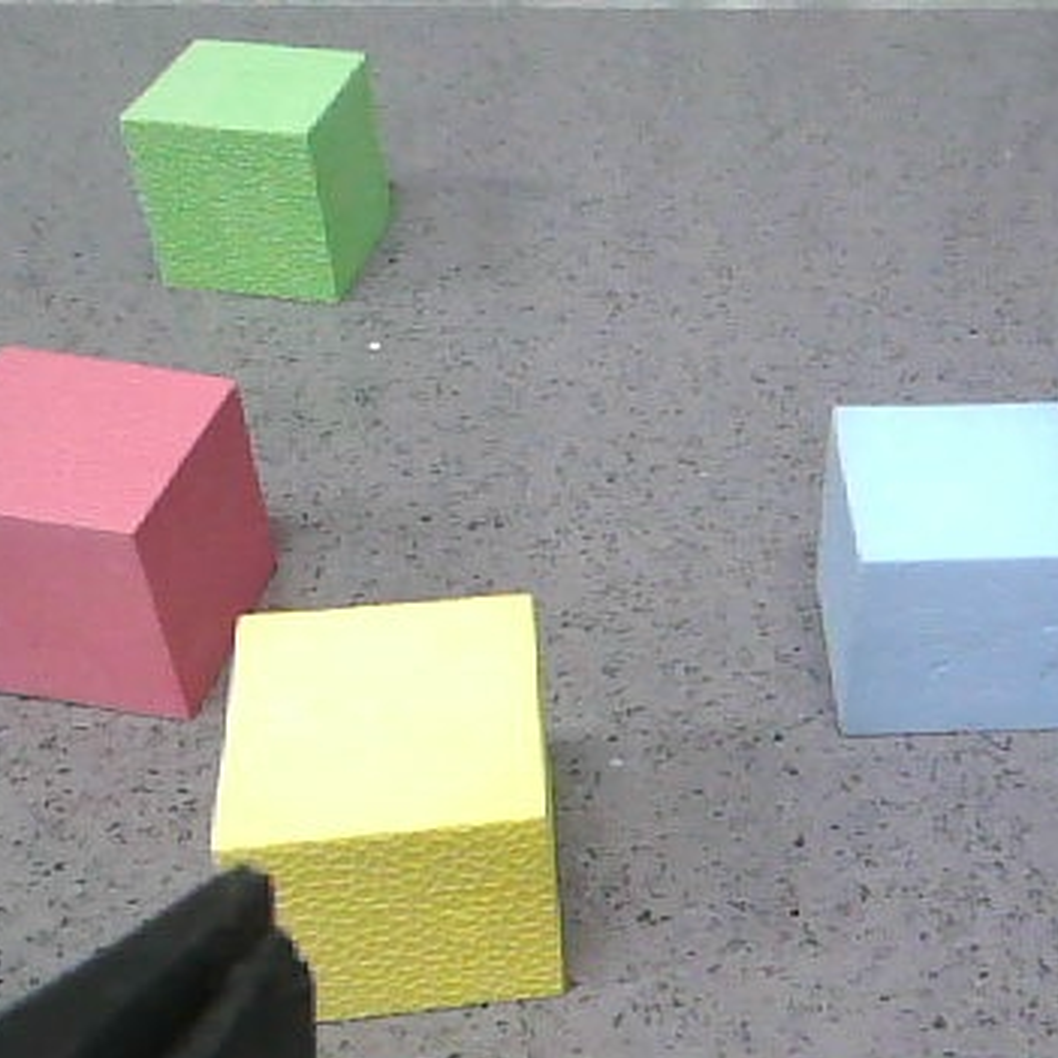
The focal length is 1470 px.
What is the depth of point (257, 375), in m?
0.472
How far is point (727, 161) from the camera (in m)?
0.588
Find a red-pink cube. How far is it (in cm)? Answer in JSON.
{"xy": [76, 519], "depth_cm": 32.5}
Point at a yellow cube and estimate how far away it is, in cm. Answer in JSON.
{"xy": [384, 761], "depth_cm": 28.1}
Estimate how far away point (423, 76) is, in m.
0.632
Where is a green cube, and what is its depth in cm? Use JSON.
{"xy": [251, 137], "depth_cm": 46.1}
